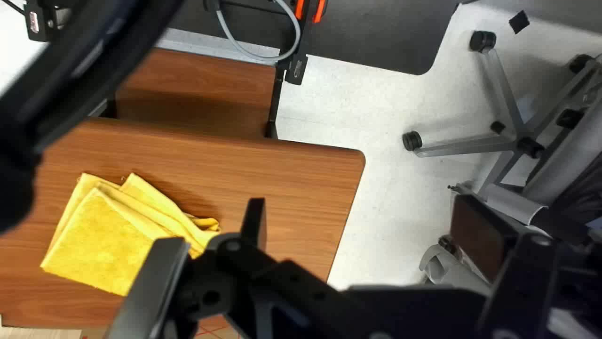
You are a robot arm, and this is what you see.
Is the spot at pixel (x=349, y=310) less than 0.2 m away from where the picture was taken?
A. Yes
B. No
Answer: A. Yes
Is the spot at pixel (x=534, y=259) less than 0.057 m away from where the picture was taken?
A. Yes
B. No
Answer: B. No
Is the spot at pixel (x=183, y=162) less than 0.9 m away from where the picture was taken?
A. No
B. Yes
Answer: B. Yes
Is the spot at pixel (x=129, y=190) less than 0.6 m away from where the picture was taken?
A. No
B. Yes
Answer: B. Yes
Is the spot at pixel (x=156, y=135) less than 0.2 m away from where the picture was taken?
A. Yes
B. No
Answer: B. No
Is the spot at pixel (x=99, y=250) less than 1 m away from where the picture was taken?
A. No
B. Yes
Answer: B. Yes
